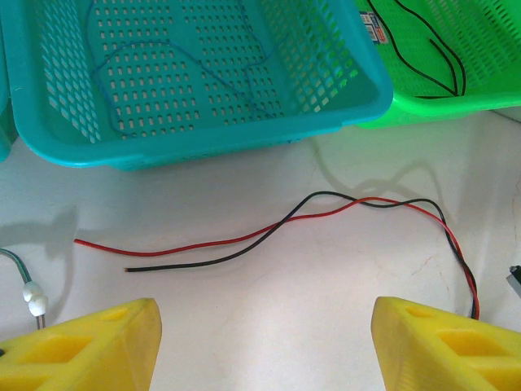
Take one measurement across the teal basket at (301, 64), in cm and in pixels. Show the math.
Real size ~ 26.1 cm
Edge pixels: (10, 84), (391, 84)
Size in the image = 391 - 10 = 381 px
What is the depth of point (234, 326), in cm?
26.8
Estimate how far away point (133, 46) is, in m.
0.329
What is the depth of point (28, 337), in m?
0.069
